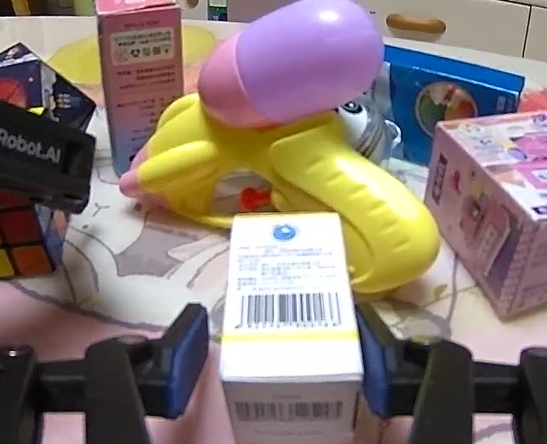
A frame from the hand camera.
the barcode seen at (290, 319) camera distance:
10.7 cm
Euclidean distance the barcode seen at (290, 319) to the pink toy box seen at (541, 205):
9.4 cm
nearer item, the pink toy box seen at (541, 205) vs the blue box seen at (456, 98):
the pink toy box
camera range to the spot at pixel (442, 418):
6.8 cm
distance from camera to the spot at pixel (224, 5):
131.3 cm
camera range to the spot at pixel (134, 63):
20.6 cm
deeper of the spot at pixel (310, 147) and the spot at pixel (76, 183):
the spot at pixel (310, 147)
